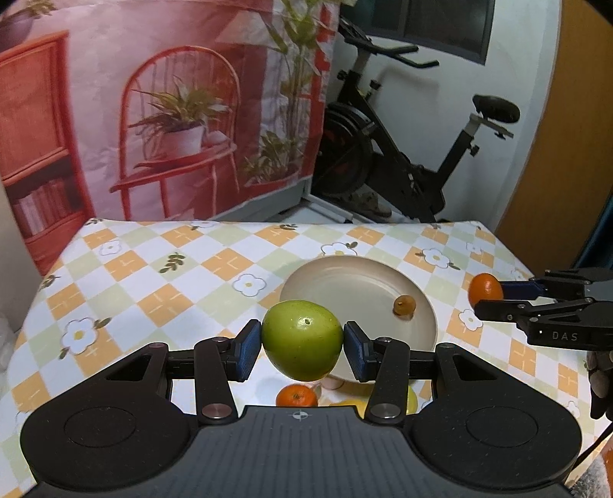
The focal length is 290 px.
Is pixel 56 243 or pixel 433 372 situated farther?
pixel 56 243

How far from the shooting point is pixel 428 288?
40.9 centimetres

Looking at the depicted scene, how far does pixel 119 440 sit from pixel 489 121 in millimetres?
1303

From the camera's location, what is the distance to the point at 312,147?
127.7 cm

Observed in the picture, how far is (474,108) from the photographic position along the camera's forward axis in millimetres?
1068

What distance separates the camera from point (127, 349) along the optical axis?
27.0 cm

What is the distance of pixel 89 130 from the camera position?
49.0 cm

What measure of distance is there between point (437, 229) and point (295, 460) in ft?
1.994

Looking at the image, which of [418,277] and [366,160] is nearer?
[418,277]

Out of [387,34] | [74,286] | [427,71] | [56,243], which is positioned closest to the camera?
[74,286]

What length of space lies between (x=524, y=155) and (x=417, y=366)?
59.61 inches

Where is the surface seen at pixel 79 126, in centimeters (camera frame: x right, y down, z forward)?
(-51.1, -30.4, 45.9)

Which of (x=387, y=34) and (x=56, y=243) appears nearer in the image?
(x=56, y=243)

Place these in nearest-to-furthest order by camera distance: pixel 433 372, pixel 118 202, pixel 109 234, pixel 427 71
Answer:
pixel 433 372 → pixel 109 234 → pixel 118 202 → pixel 427 71

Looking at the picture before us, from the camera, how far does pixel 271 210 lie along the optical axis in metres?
1.301

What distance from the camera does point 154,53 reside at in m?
0.511

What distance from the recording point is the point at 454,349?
0.089 m

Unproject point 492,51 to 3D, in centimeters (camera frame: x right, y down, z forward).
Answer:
(90.2, -97.9, 84.7)

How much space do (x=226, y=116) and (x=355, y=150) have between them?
69.1 cm

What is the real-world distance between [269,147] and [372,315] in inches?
35.24

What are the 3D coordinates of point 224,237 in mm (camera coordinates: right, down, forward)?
(-123, -34, 453)

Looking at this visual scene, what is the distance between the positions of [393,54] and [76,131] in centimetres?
104.4

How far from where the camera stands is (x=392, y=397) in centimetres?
6.6
